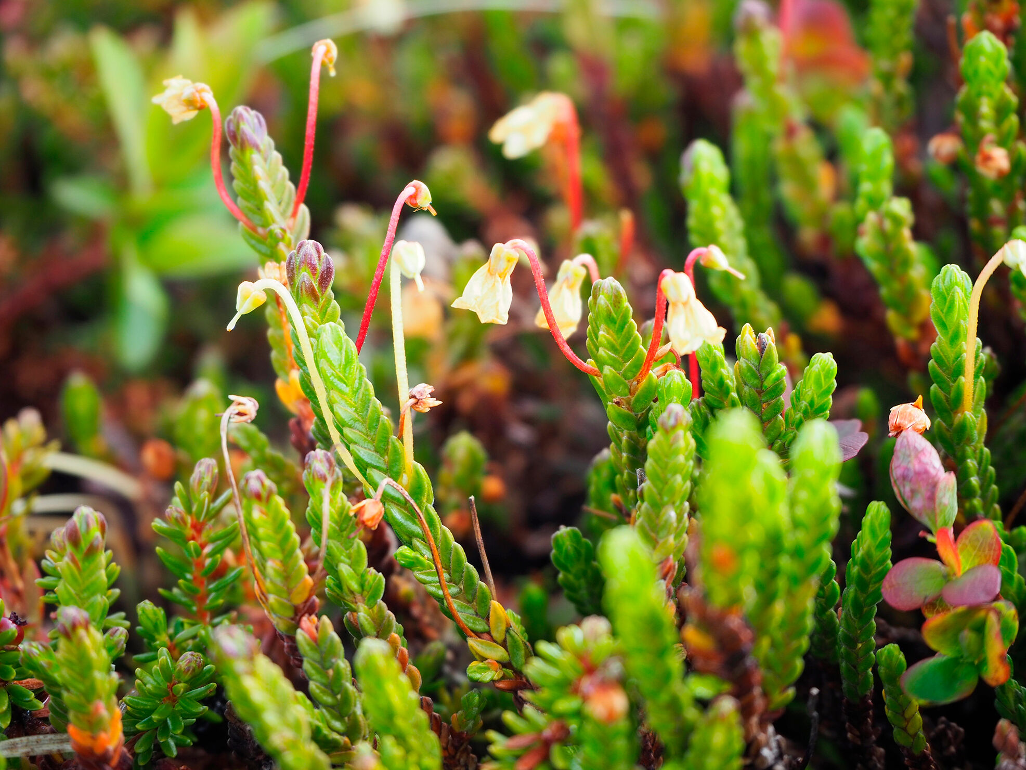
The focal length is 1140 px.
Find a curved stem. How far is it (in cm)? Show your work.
Pixel: (401, 368)
Edge pixels: (393, 259), (407, 483)
Size in the image = sqrt((407 - 393)^2 + (483 - 259)^2) = 224 px
Physical size ≈ 1.6 cm
Depth = focal length * physical size / size in the image = 1140 * 1.6 / 224 = 8.1 cm
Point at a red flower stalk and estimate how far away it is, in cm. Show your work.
Pixel: (319, 59)
Edge pixels: (295, 217), (325, 40)
Size in the image = sqrt((325 - 295)^2 + (217 - 40)^2) = 180 px
Physical size ≈ 1.4 cm
Depth = focal length * physical size / size in the image = 1140 * 1.4 / 180 = 8.9 cm
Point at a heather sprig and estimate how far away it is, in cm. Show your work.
Pixel: (198, 547)
Edge pixels: (198, 462), (200, 624)
Size in the image = sqrt((200 - 198)^2 + (624 - 462)^2) = 162 px
Physical size ≈ 1.2 cm
Depth = focal length * physical size / size in the image = 1140 * 1.2 / 162 = 8.4 cm
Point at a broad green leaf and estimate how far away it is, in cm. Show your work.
Pixel: (124, 101)
Edge pixels: (104, 27), (145, 191)
Size in the image = sqrt((145 - 104)^2 + (191 - 27)^2) = 169 px
Physical size ≈ 1.9 cm
Depth = focal length * physical size / size in the image = 1140 * 1.9 / 169 = 12.8 cm
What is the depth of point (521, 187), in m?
0.15
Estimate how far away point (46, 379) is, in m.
0.14
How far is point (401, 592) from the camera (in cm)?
9.2
